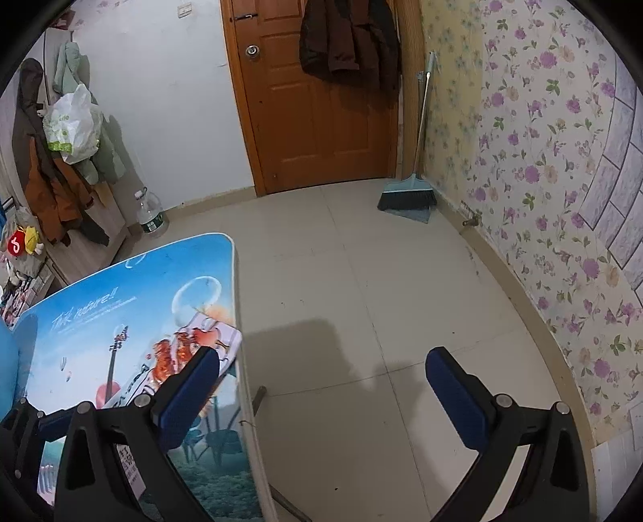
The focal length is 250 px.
Of pixel [307, 175] and the floor at [361, 282], the camera is closer to the floor at [361, 282].
From where the picture was taken, pixel [193, 461] is about 10 centimeters away.
The distance from the floor at [361, 282] to pixel [193, 461] is 86 centimeters.
Pixel [176, 193] appears at a camera distance of 132 centimeters.
Pixel [141, 130] is at a depth of 95 centimeters.
The vector from pixel [141, 130] to pixel [317, 102] has a length of 105 centimeters.
The scene depth at pixel [317, 102] is 111 centimeters.
Pixel [237, 348] has a depth from the camera of 14 centimeters.
